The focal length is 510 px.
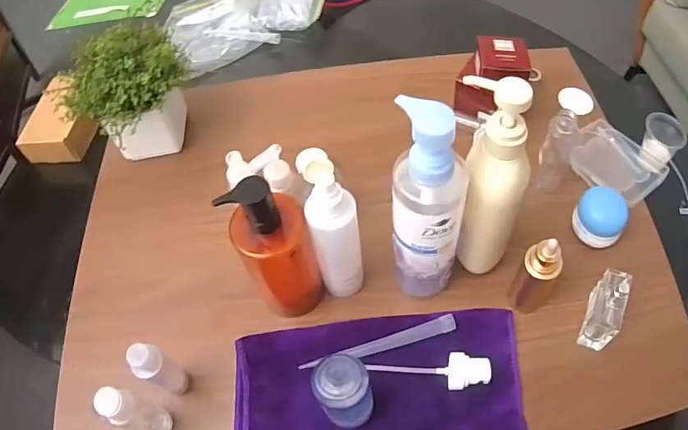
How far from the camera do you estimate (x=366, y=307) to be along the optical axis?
527mm

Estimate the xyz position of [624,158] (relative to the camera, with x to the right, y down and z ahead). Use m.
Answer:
(0.362, -0.070, 0.580)

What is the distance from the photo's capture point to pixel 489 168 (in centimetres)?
40.4

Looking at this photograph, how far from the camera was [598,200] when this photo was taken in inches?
20.20

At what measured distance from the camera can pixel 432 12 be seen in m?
0.84

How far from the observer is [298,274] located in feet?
1.56

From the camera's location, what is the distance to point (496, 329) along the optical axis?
1.602ft

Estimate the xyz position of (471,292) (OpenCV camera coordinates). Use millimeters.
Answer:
(134, 82, 516)

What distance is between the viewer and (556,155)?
1.895 ft

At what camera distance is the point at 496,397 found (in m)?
0.46

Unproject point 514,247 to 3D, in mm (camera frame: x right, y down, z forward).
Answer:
(192, 38, 548)

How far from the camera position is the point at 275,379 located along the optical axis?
0.49 m
